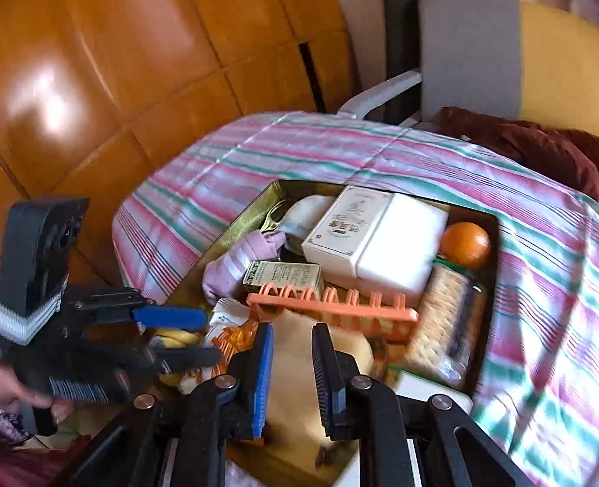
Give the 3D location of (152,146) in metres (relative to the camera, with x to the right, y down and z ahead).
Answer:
(-0.465, -0.318, 0.721)

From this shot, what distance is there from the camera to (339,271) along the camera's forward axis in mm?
229

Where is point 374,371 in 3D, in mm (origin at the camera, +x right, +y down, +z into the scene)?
(53, 89, 166)

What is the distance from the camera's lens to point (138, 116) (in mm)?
644

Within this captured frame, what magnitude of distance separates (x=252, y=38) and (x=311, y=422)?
1.095m

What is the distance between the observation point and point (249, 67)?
0.825 m

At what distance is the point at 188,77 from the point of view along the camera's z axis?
2.285 feet

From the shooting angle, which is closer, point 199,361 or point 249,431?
point 249,431

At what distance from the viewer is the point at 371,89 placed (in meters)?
0.676

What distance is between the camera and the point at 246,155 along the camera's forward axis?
0.525 m

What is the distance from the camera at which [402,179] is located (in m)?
0.333

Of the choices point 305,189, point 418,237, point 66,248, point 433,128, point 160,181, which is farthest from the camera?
point 433,128

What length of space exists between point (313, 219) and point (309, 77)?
3.410 ft

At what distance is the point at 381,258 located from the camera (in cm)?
20.9

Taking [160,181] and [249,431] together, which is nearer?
[249,431]

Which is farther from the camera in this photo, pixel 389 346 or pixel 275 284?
pixel 275 284

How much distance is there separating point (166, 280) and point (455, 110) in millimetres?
929

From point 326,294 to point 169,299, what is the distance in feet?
0.520

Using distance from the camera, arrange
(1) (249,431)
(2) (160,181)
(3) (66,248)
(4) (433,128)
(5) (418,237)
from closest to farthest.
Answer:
(1) (249,431) < (3) (66,248) < (5) (418,237) < (2) (160,181) < (4) (433,128)

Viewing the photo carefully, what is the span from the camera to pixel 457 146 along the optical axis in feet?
1.180

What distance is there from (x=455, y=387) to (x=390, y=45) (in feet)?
3.688

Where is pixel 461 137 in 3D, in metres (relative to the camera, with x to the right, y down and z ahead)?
(0.458, -0.306, 0.612)

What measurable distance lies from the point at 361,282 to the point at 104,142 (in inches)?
32.02
